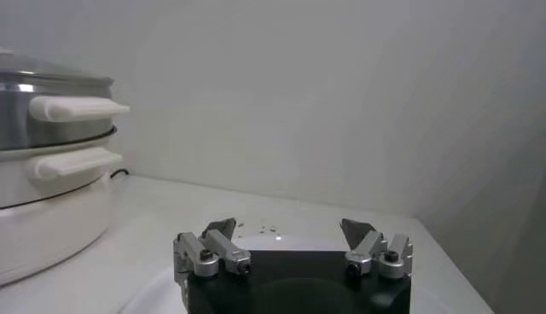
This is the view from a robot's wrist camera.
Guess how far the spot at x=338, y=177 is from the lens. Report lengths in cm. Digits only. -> 59.2
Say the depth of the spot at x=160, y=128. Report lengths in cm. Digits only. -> 62.9
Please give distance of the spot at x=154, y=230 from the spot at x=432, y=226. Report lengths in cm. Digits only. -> 54.6
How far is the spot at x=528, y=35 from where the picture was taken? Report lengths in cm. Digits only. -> 48.9
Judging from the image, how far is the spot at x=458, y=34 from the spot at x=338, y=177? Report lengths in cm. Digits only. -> 34.5
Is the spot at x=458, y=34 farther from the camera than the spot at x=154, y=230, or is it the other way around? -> spot at x=458, y=34
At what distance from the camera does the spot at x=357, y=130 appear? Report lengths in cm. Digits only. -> 56.5
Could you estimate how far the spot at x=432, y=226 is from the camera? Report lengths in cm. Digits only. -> 59.0
